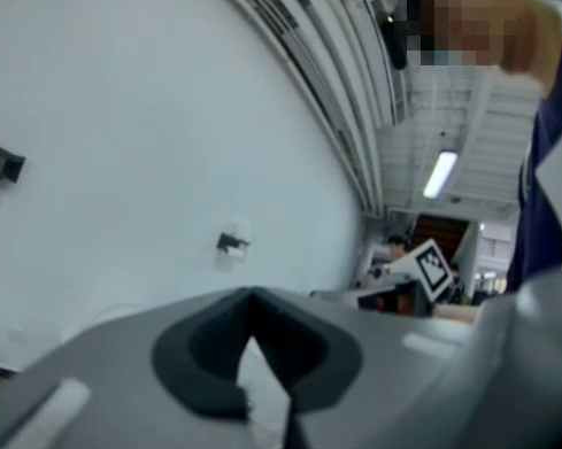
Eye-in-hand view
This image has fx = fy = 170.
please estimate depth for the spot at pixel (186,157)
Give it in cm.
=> 67.7 centimeters.
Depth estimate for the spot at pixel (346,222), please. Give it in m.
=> 3.009 meters.
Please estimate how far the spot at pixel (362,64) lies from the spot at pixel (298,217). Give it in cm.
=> 139.4 centimeters.
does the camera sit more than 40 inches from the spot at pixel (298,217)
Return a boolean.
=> True
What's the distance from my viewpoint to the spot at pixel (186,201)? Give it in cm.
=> 72.6 centimeters.
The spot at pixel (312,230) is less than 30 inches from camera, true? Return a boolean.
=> False
